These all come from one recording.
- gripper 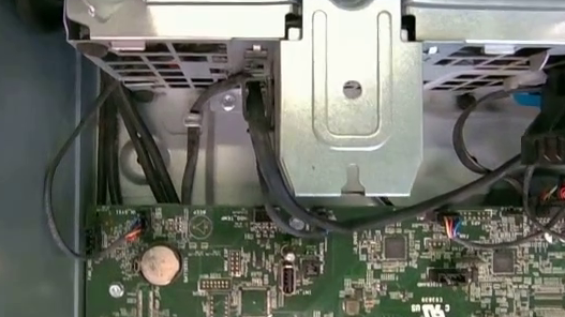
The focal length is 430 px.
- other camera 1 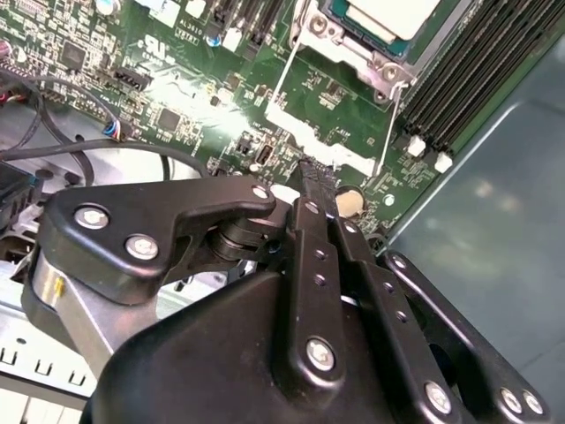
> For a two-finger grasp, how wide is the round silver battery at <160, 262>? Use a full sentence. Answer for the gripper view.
Side to side, the width of the round silver battery at <160, 262> is about 2.2 cm.
